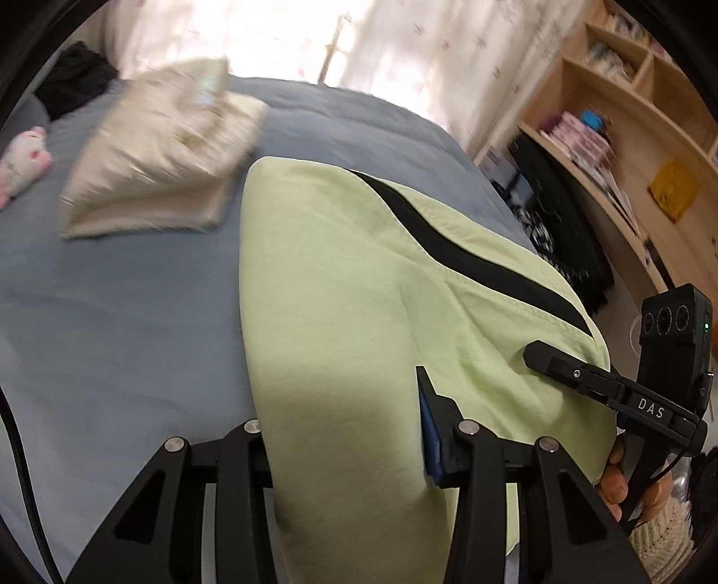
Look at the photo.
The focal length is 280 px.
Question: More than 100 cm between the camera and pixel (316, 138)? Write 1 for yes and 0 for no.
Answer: 0

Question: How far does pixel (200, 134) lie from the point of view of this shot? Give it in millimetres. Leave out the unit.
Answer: 243

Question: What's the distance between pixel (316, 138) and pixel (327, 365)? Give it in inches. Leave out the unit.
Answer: 24.3

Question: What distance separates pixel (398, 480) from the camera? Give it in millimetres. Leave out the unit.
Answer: 73

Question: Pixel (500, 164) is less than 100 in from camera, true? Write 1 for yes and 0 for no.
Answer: 1

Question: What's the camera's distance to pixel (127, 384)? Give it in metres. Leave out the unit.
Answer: 0.189

